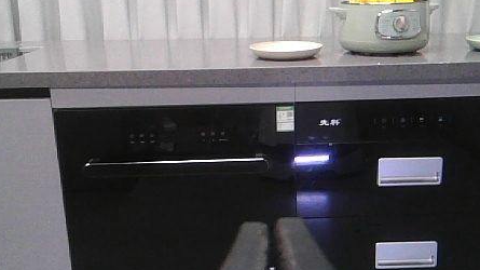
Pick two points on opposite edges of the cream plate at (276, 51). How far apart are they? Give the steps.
Real size ~ 17.4 cm
Edges: (251, 51), (319, 51)
Size in the image = 319 - 251 = 68 px
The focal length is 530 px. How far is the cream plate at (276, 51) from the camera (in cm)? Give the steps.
Distance = focal length * real size / size in the image = 530 * 17.4 / 68 = 135.6 cm
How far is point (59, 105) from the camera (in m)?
1.29
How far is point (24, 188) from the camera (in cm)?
133.2
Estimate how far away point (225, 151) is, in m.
1.34
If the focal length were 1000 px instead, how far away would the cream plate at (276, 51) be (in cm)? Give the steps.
Distance = focal length * real size / size in the image = 1000 * 17.4 / 68 = 255.9 cm
